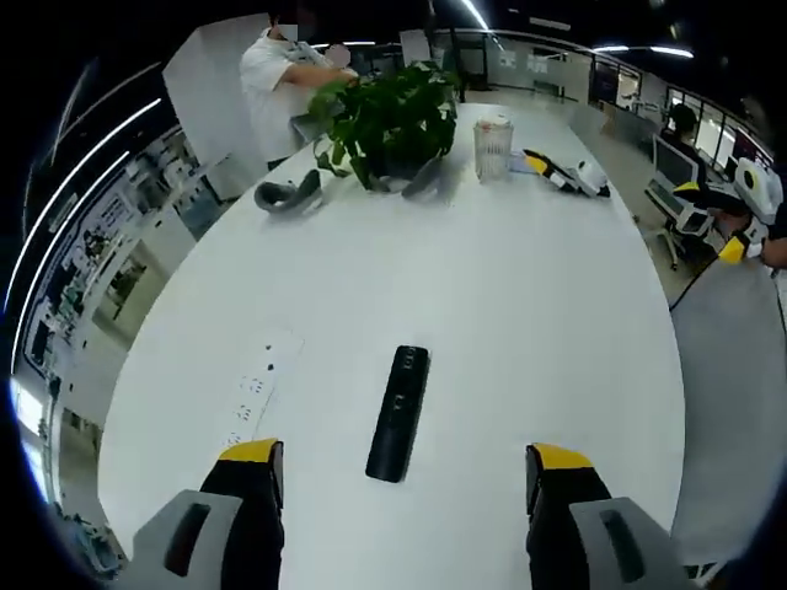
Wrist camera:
1. In terms of distance to the camera, which is greater: the white tabletop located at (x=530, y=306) or the black remote control?
The white tabletop
2. Could a parallel gripper set to 2 centimeters close around the black remote control? Yes or no?
No
3. Please estimate how far the white tabletop lies from the black remote control located at (x=399, y=412). Roughly is fine.
~21 centimeters
